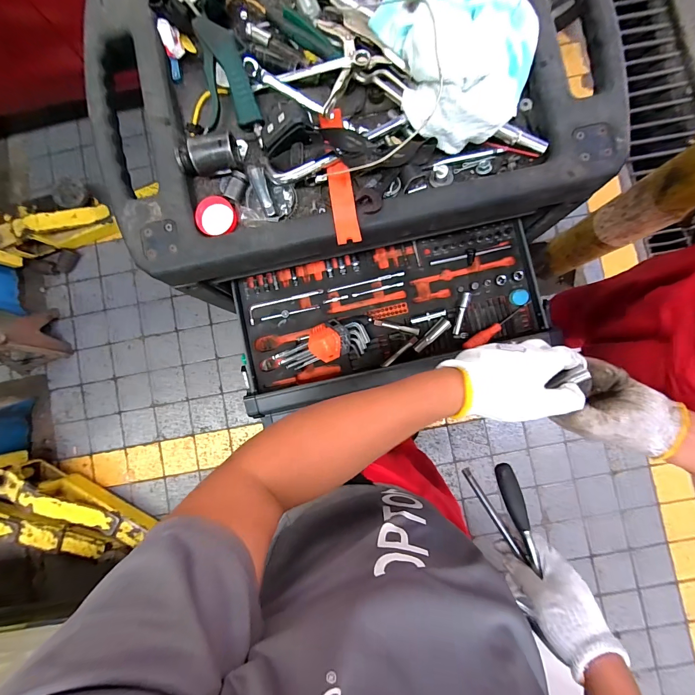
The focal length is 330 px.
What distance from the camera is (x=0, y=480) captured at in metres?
1.247

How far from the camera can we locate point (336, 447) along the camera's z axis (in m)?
0.295

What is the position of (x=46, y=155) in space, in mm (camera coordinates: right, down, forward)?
(-1238, -787, 1337)

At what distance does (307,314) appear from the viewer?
615mm

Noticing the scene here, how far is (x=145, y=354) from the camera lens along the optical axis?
55.48 inches

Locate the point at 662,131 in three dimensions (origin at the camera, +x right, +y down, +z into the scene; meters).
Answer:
(1.606, -1.102, 1.662)

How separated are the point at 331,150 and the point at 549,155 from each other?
296mm

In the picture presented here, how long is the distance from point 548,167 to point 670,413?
33.0cm

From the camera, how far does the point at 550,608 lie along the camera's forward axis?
0.374 metres

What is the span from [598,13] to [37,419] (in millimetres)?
2113

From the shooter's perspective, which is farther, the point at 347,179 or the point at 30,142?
the point at 30,142

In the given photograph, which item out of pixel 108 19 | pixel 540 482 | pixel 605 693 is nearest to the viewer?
pixel 605 693

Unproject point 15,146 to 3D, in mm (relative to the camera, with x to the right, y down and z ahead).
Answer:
(-1425, -863, 1396)

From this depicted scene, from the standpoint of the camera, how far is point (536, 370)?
33.5cm

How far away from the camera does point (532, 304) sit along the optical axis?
1.948 ft

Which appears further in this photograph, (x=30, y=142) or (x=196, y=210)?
(x=30, y=142)

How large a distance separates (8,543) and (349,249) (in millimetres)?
2012

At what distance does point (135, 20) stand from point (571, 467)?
69.95 inches

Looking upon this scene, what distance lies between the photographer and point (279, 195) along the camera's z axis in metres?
0.462

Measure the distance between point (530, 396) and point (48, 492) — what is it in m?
1.776

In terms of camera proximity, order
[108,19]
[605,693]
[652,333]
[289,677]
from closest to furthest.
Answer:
1. [289,677]
2. [605,693]
3. [108,19]
4. [652,333]

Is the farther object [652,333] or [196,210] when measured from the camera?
[652,333]

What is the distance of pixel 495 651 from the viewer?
27.0cm
